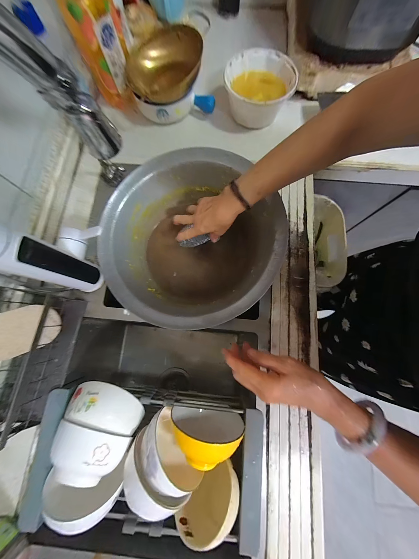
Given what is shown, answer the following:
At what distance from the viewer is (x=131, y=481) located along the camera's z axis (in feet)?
1.034

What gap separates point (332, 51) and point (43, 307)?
835 millimetres

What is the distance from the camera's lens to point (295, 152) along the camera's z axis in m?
0.273

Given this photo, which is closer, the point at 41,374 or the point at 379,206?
the point at 41,374

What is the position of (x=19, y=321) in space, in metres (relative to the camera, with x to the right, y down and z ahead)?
(-0.326, 0.073, 0.327)

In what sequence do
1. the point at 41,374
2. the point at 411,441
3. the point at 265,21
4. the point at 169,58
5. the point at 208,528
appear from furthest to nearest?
the point at 265,21
the point at 169,58
the point at 41,374
the point at 208,528
the point at 411,441

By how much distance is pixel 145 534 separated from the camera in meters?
0.321

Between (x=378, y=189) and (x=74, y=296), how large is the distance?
0.904 m

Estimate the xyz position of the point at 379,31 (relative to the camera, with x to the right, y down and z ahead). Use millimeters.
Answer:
(363, -528, 406)

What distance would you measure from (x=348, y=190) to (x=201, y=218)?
0.546 meters

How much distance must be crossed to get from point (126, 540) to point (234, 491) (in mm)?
200

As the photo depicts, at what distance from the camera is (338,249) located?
53.8 cm

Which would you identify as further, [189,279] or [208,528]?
[189,279]

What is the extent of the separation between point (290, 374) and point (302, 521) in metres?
0.298

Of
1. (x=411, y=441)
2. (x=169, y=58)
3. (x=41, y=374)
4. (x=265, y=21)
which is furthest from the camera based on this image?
(x=265, y=21)

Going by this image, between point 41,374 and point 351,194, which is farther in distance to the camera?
point 351,194

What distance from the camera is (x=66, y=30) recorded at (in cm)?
41.4

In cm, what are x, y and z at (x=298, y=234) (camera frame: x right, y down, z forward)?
(20.2, -10.1, 43.2)

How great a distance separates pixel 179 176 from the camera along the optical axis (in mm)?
464

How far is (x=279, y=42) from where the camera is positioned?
2.112ft

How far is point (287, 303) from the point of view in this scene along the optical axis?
0.400 metres

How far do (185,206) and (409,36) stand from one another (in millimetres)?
607

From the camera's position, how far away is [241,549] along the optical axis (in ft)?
1.024
